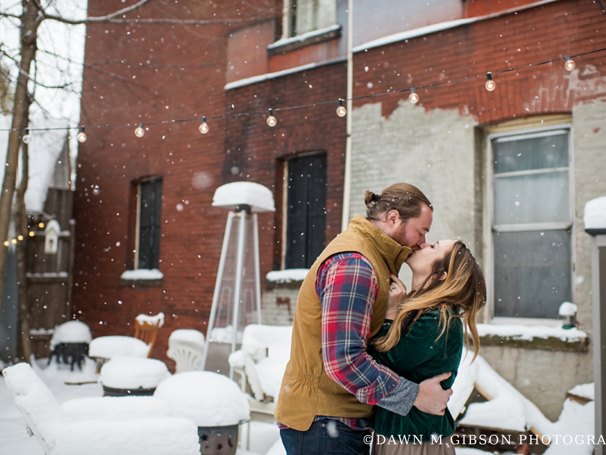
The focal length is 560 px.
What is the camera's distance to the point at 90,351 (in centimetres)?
721

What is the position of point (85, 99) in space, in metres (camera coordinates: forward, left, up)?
(10.58, 4.11, 2.42)

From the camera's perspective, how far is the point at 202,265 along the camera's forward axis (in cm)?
823

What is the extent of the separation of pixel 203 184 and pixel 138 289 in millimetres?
2227

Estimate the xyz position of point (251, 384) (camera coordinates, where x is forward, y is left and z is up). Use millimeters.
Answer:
(5262, 485, -1480)

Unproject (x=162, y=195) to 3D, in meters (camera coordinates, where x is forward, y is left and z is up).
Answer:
(8.98, 2.25, 0.52)

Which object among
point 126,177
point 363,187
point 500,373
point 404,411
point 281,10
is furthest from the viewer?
point 126,177

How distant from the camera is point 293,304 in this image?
7.02 meters

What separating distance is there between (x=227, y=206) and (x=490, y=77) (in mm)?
3236

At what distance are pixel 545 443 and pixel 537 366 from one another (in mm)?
727

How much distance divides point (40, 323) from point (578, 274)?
336 inches

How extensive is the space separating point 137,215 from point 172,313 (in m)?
2.20

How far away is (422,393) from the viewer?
1916 mm

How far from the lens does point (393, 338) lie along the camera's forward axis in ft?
6.42

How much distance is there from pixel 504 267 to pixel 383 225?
393 cm

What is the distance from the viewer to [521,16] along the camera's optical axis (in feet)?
18.0

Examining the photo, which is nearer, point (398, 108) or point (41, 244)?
point (398, 108)

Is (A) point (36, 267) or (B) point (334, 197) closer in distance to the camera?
(B) point (334, 197)

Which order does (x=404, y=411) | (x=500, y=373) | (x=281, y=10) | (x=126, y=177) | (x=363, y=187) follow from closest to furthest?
(x=404, y=411) < (x=500, y=373) < (x=363, y=187) < (x=281, y=10) < (x=126, y=177)

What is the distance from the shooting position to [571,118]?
533cm

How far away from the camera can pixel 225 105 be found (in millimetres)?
8181

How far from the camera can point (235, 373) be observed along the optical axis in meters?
6.09

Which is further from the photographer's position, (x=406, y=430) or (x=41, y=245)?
(x=41, y=245)
